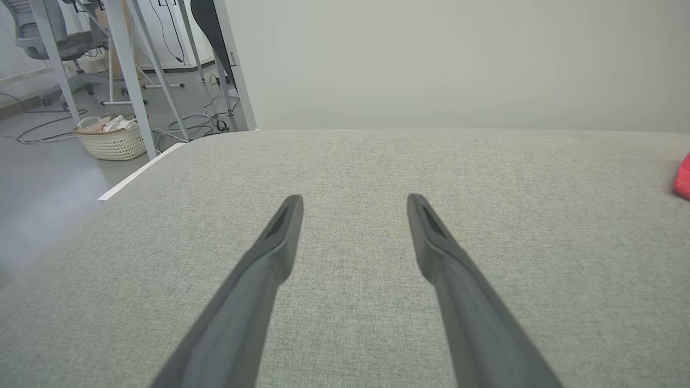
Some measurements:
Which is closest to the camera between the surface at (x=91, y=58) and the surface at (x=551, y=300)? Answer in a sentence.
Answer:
Between the surface at (x=91, y=58) and the surface at (x=551, y=300), the one closer to the camera is the surface at (x=551, y=300).
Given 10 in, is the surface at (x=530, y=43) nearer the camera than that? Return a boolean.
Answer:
False
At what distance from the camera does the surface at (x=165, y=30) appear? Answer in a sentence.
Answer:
In camera coordinates, the surface at (x=165, y=30) has a depth of 83.9 in.
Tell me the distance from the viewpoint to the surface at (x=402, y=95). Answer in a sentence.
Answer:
The estimated depth of the surface at (x=402, y=95) from the camera is 25.5 in.
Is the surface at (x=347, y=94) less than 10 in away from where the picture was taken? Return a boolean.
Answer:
False
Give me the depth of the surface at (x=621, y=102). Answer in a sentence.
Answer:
In this image, the depth of the surface at (x=621, y=102) is roughly 22.0 in.
